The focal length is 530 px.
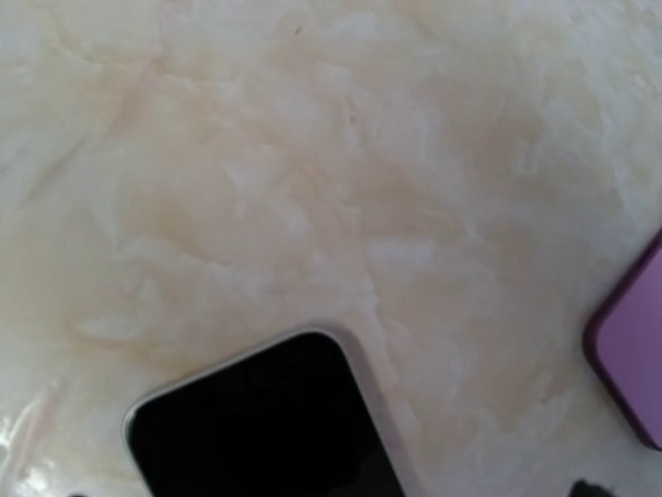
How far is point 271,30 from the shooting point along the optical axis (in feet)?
0.57

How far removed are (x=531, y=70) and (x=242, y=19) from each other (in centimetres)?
11.4

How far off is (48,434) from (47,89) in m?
0.11

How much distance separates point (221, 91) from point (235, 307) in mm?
70

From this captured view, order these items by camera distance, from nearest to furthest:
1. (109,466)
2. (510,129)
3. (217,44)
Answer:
(109,466), (217,44), (510,129)

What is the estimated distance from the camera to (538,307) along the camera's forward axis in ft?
0.61

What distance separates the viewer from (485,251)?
7.25 inches

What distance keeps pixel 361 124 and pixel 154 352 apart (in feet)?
0.33

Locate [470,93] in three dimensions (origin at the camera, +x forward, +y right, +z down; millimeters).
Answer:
(189, 54, -58)

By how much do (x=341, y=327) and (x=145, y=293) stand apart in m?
0.06

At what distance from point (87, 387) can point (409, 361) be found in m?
0.10

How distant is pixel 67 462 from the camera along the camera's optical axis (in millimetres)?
144

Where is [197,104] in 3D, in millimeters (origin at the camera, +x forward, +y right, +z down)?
(164, -42, -47)

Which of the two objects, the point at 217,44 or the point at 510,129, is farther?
the point at 510,129

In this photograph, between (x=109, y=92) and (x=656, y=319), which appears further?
(x=656, y=319)

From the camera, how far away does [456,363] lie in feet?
0.58

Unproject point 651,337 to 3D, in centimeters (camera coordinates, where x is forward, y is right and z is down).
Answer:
(19.2, 13.2, 3.6)

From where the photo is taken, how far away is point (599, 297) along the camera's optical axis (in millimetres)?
195

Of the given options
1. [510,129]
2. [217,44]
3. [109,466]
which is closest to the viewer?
[109,466]

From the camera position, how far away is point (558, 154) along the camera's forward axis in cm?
19.6

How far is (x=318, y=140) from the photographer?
0.567 feet

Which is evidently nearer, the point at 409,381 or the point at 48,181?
the point at 48,181

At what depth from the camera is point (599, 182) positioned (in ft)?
0.66
